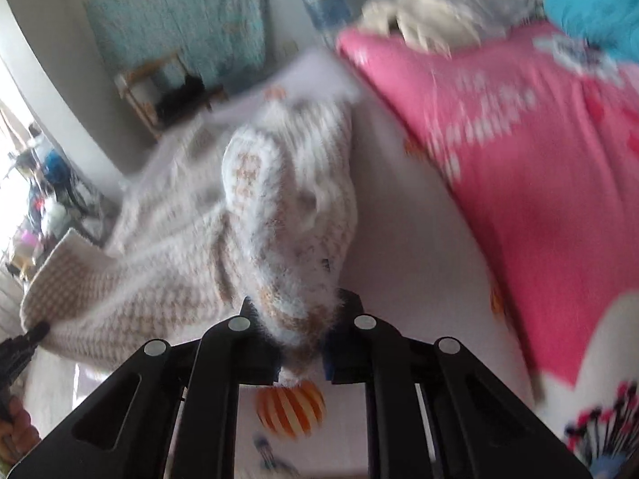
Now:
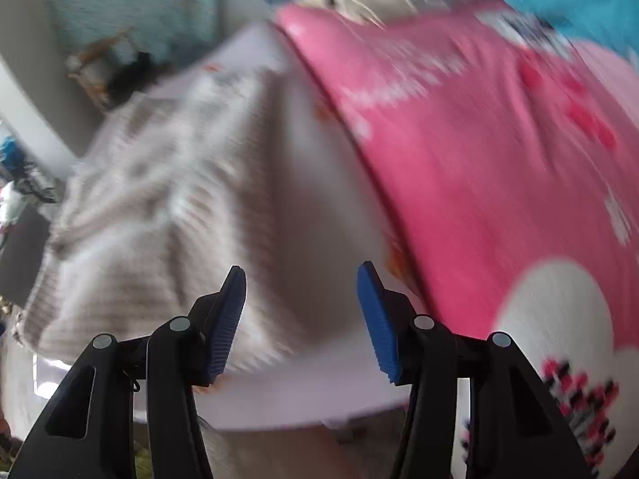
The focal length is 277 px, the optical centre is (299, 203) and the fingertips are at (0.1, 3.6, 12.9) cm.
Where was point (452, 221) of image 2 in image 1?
[547, 260]
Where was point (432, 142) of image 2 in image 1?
[522, 181]
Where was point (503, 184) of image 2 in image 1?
[586, 221]
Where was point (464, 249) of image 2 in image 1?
[558, 287]
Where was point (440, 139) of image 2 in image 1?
[530, 178]
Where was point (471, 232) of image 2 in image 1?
[563, 270]
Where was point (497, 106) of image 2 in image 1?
[573, 140]
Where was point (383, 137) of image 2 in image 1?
[475, 175]
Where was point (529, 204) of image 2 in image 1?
[608, 240]
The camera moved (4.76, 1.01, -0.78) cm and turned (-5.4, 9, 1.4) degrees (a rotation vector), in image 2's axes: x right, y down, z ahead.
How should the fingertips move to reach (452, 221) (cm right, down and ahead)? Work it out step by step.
Match in image 1: (547, 260)
Lens distortion: too large to triangulate
Depth ≈ 17.0 cm
Right of the camera ≈ 10.7 cm
Down from the camera ≈ 1.2 cm
From the fingertips = (right, down, depth) − fingertips = (10.7, 1.2, 17.0) − (0.1, 3.6, 12.9) = (10.6, -2.4, 4.1) cm
Between the fingers? no
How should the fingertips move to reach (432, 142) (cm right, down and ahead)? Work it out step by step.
Match in image 1: (522, 181)
Lens distortion: too large to triangulate
Depth ≈ 20.5 cm
Right of the camera ≈ 11.0 cm
Down from the camera ≈ -5.0 cm
From the fingertips = (right, down, depth) − fingertips = (11.0, -5.0, 20.5) − (0.1, 3.6, 12.9) = (10.9, -8.6, 7.6) cm
Between the fingers? no
